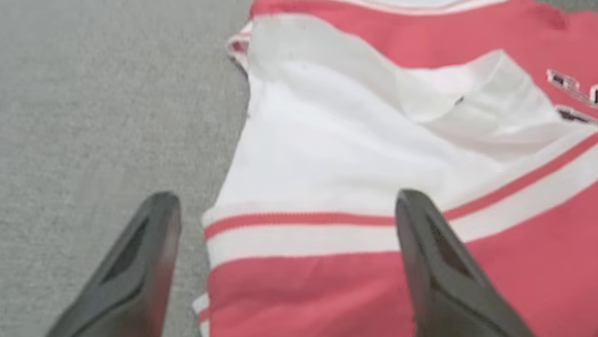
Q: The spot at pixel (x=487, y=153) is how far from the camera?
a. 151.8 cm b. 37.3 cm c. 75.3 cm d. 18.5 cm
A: d. 18.5 cm
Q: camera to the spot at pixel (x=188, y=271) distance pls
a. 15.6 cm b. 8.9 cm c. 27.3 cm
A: a. 15.6 cm
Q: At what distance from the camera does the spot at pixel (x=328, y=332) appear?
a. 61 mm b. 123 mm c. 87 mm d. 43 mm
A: b. 123 mm
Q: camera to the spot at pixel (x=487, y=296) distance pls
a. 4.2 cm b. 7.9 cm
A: b. 7.9 cm
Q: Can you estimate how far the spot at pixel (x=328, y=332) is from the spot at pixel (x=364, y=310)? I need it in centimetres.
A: 1.1 cm.
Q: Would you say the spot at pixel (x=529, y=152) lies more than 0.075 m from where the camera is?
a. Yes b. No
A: a. Yes
